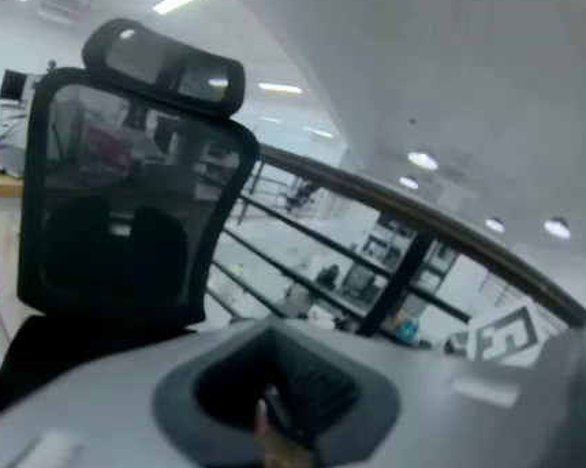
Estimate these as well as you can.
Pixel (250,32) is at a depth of 98.1 in.
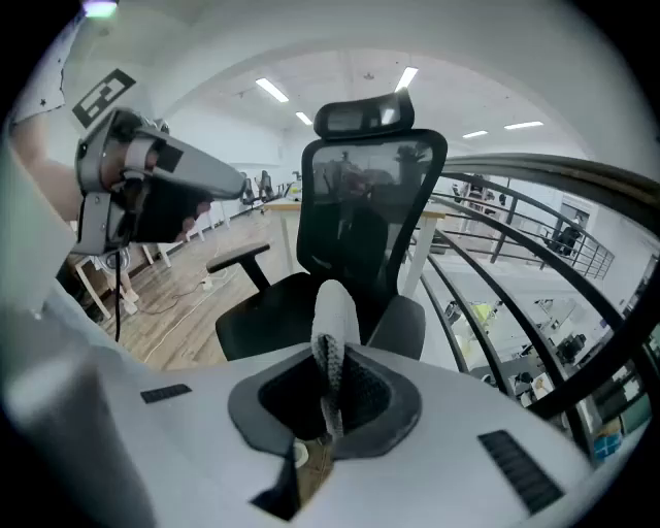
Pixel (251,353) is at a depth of 15.4 in.
